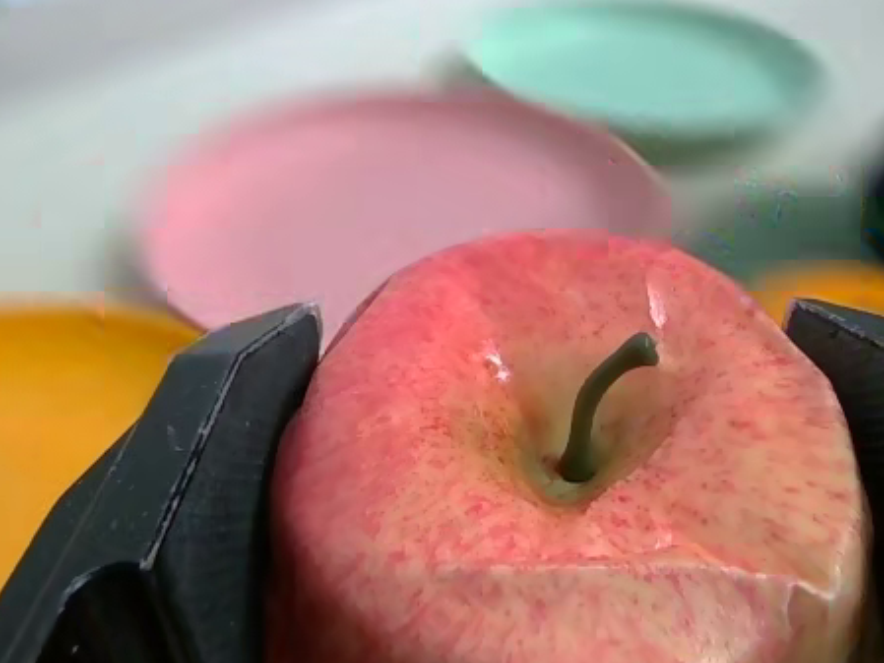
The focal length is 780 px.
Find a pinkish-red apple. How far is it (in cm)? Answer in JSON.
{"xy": [467, 589], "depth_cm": 5.9}
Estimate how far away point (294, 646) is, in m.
0.066
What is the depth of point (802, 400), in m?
0.076
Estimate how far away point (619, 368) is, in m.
0.082
